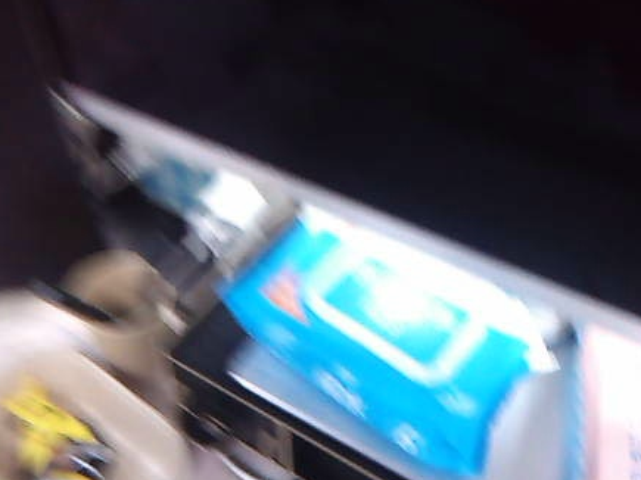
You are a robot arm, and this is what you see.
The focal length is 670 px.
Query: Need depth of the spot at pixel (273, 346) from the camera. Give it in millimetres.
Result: The z-distance from the camera to the spot at pixel (273, 346) is 469 mm.
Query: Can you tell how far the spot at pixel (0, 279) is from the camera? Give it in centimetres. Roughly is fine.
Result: The spot at pixel (0, 279) appears at a camera distance of 61 cm.
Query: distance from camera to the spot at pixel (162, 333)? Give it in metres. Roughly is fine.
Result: The spot at pixel (162, 333) lies at roughly 0.56 m from the camera.
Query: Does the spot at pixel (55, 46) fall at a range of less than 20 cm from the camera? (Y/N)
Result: N
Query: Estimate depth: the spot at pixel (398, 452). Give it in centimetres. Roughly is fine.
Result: The spot at pixel (398, 452) lies at roughly 43 cm from the camera.
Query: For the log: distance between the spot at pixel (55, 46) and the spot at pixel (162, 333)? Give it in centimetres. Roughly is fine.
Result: The spot at pixel (55, 46) and the spot at pixel (162, 333) sit about 24 cm from each other.
